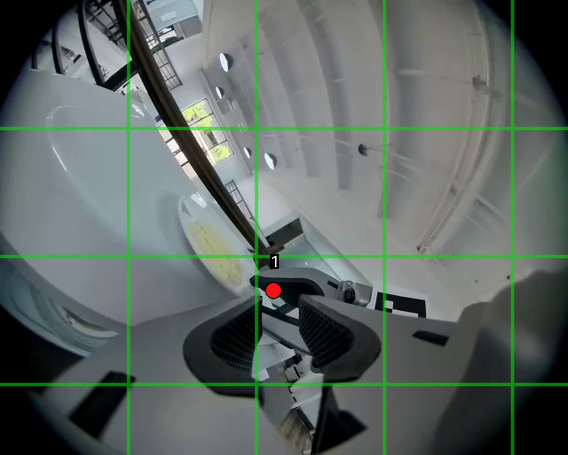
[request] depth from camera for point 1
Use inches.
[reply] About 6.9 inches.
